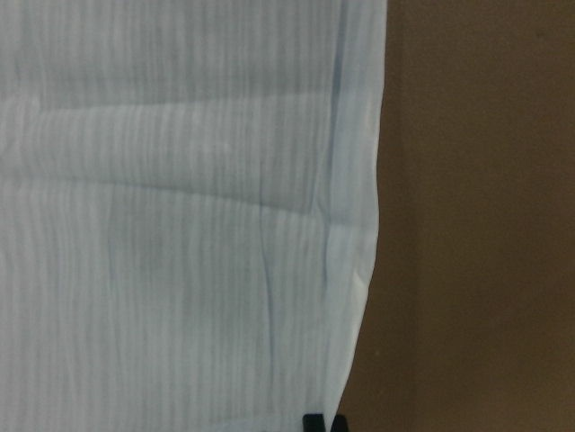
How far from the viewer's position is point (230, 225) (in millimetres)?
156

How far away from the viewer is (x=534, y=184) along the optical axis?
0.149 metres

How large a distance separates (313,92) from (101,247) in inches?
3.91

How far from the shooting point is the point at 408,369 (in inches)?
6.25

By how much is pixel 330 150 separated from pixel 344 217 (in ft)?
0.081

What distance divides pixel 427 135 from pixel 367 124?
0.073 feet

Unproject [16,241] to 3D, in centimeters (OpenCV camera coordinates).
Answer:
(-10.6, 1.0, 16.2)

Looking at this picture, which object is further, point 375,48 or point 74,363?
point 74,363

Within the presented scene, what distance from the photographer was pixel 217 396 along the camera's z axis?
16.6cm

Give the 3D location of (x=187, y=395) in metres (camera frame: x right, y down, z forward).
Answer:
(-0.040, 0.072, 0.166)

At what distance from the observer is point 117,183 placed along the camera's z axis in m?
0.157

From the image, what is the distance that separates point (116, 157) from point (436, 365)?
14.4cm

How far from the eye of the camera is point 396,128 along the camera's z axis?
150mm

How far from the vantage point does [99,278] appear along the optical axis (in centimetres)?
16.2

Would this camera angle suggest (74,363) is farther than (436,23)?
Yes

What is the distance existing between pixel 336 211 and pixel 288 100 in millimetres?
44

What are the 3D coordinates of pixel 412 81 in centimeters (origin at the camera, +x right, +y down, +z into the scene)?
(4.4, -4.8, 14.8)

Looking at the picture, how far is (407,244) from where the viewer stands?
0.154 meters

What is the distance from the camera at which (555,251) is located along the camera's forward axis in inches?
5.94
